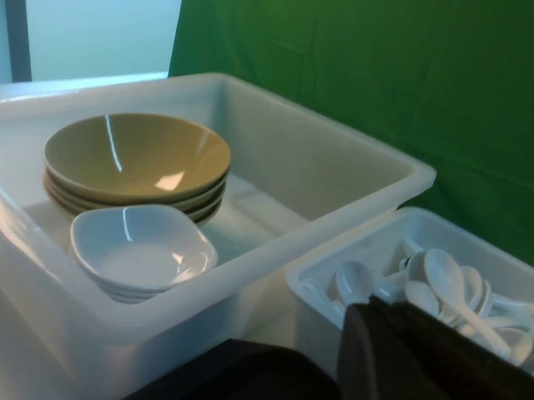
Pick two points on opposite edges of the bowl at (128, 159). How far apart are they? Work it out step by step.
Real size ≈ 22.6 cm
Edges: (44, 159), (230, 159)
Apparent size = 230 - 44 = 186 px
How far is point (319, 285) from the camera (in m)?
0.547
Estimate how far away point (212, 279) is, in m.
0.392
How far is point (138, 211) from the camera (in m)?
0.503
